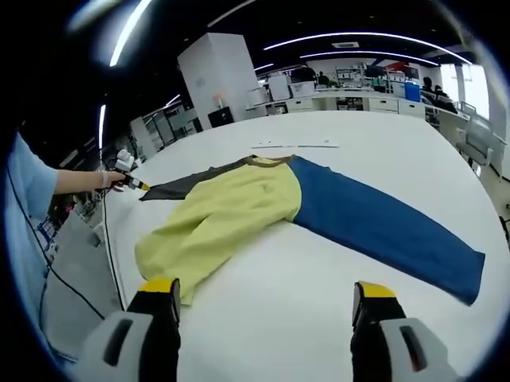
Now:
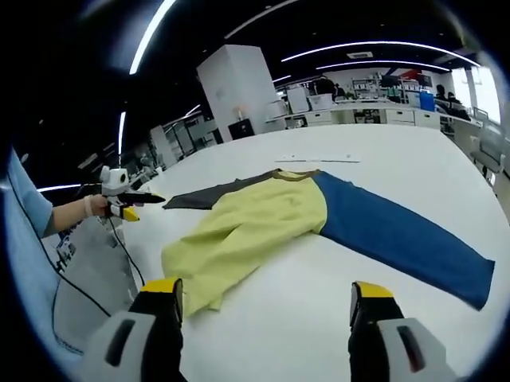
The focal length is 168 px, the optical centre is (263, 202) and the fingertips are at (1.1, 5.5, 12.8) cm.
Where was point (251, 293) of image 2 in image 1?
[224, 285]
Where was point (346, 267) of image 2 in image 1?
[322, 258]
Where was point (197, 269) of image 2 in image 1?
[168, 262]
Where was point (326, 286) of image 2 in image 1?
[301, 279]
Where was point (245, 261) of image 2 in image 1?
[216, 252]
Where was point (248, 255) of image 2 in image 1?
[219, 246]
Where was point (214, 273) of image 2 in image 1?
[186, 265]
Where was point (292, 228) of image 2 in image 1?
[264, 215]
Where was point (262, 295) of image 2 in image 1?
[236, 288]
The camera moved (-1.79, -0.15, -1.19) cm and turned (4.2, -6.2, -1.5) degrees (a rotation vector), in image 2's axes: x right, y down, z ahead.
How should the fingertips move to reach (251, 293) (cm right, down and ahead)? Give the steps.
Match in image 1: (224, 285)
Lens distortion: too large to triangulate
Depth ≈ 19.2 cm
Right of the camera ≈ -1.5 cm
Down from the camera ≈ 11.5 cm
From the fingertips = (right, down, depth) − fingertips = (-1.5, 11.5, 19.2) − (1.1, 5.5, 12.8) = (-2.6, 6.0, 6.4) cm
Is that point where the fingertips would close? no
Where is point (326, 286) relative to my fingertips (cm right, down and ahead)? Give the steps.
Match in image 1: (301, 279)
Lens distortion: too large to triangulate
Depth ≈ 16.9 cm
Right of the camera ≈ 7.3 cm
Down from the camera ≈ 9.8 cm
From the fingertips = (right, down, depth) − fingertips = (7.3, 9.8, 16.9) − (1.1, 5.5, 12.8) = (6.2, 4.3, 4.1) cm
Is that point where the fingertips would close? no
